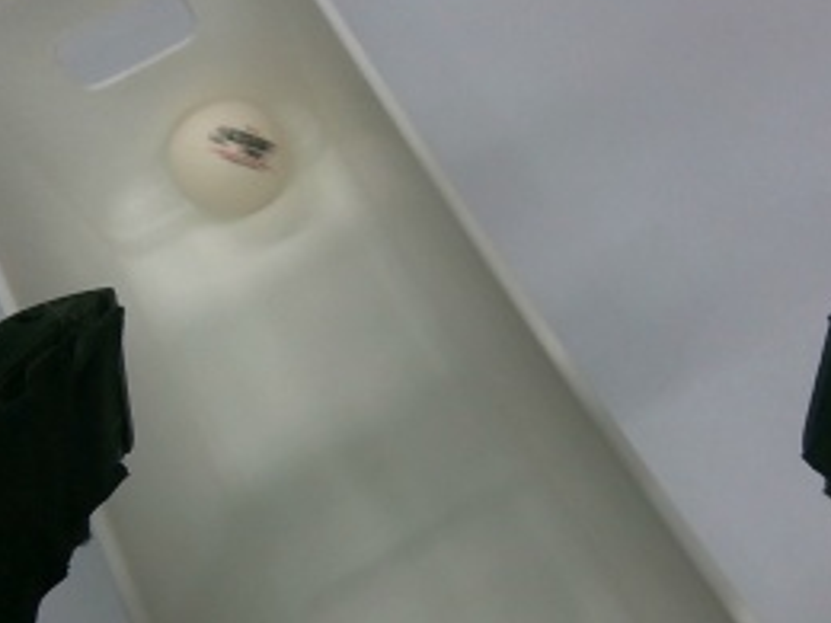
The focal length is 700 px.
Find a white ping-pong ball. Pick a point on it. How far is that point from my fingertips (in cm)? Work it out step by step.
Where the fingertips would meet: pixel (461, 340), depth ~ 11.4 cm
White ping-pong ball: pixel (225, 148), depth ~ 22.5 cm
Ahead = object depth - fingertip depth = 22.5 - 11.4 = 11.1 cm
Right of the fingertips ~ -6.7 cm
Down from the fingertips ~ -5.5 cm
Straight-line distance = sqrt(ahead**2 + right**2 + down**2) = sqrt(11.1**2 + (-6.7)**2 + (-5.5)**2) = 14.1 cm
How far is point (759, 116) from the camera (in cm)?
24.9
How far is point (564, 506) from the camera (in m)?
0.212
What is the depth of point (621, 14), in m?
0.267
